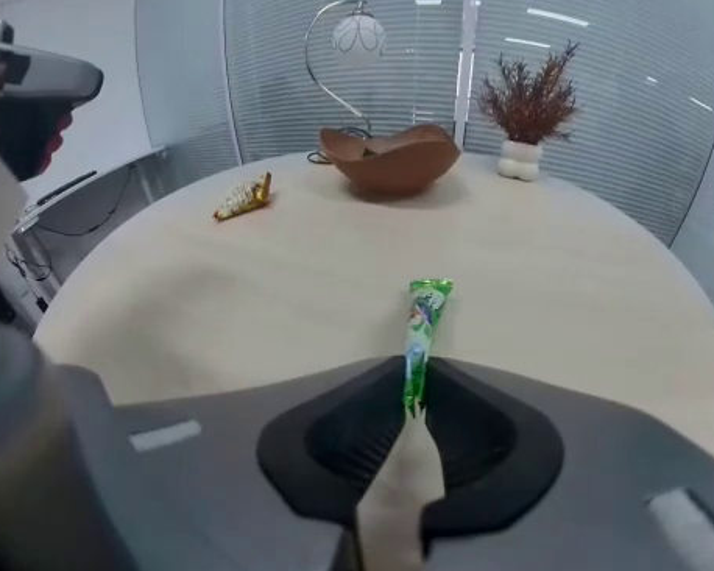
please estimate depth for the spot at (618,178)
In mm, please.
453 mm, roughly.
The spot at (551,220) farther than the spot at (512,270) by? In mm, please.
My estimate is 58 mm.
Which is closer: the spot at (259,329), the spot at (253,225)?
The closer one is the spot at (259,329).
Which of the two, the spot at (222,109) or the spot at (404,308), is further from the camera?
Looks like the spot at (222,109).
